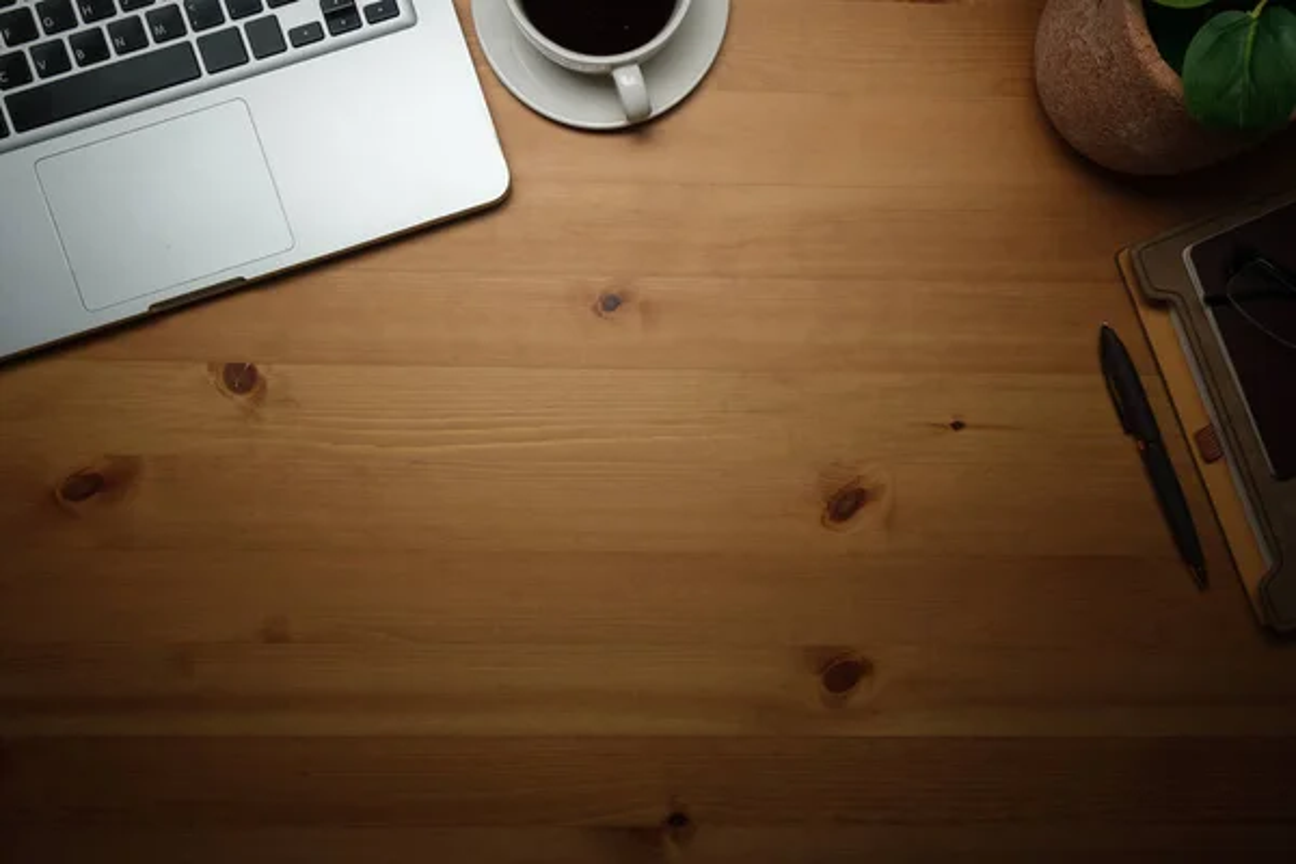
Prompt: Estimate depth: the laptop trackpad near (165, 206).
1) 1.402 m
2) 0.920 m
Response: 2) 0.920 m

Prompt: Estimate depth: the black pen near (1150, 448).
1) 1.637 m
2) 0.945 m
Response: 2) 0.945 m

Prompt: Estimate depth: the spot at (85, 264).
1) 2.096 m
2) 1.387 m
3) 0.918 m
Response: 3) 0.918 m

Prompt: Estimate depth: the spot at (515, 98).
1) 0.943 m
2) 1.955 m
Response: 1) 0.943 m

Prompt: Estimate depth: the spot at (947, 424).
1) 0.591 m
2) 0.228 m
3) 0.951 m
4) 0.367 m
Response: 3) 0.951 m

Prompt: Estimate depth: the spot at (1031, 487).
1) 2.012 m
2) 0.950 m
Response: 2) 0.950 m

